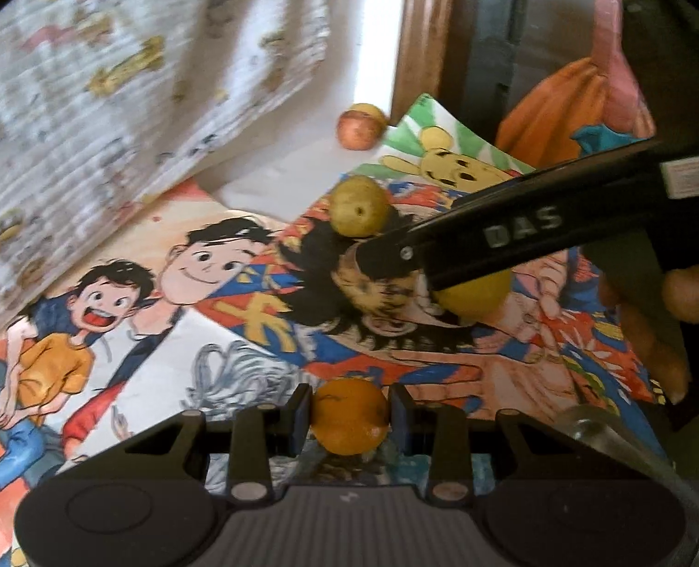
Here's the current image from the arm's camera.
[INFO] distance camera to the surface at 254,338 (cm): 21
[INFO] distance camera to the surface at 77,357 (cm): 18
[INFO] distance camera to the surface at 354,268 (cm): 22
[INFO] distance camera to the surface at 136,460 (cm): 6
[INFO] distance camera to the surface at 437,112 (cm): 50
